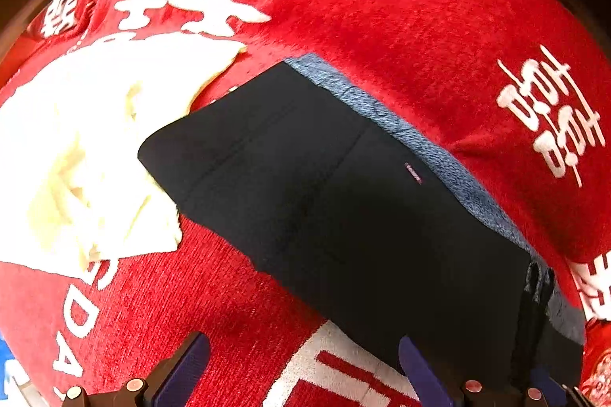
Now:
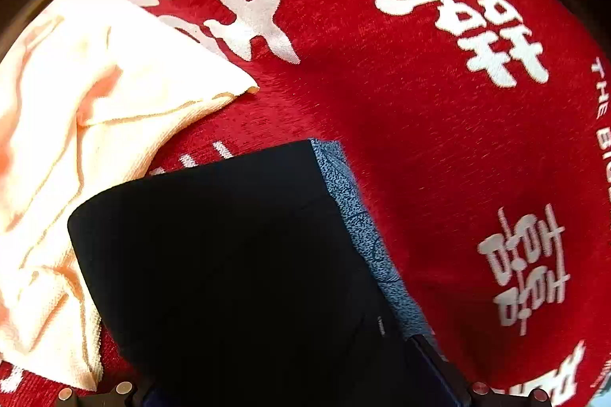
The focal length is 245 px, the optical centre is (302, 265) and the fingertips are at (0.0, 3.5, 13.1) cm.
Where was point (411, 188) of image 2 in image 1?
[407, 68]
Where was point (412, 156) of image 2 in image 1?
[392, 42]
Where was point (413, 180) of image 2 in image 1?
[405, 61]
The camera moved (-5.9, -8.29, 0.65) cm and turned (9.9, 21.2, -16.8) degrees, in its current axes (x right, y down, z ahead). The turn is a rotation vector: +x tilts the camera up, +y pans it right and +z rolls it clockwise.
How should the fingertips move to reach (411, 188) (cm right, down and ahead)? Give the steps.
In image 1: (407, 68)
Lens distortion: too large to triangulate
Depth: about 30.1 cm
Right of the camera: about 15.0 cm
Down from the camera: about -10.5 cm
Offset = (right, down, depth) - fingertips = (15.0, -10.5, 30.1) - (0.0, 3.5, 13.1) = (15.0, -14.0, 17.0) cm
Would closing now pinch that exact spot? no
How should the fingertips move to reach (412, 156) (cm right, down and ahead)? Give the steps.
In image 1: (392, 42)
Lens distortion: too large to triangulate
Depth: about 27.3 cm
Right of the camera: about 14.4 cm
Down from the camera: about -14.2 cm
Offset = (right, down, depth) - fingertips = (14.4, -14.2, 27.3) - (0.0, 3.5, 13.1) = (14.4, -17.7, 14.2) cm
Would closing now pinch that exact spot? no
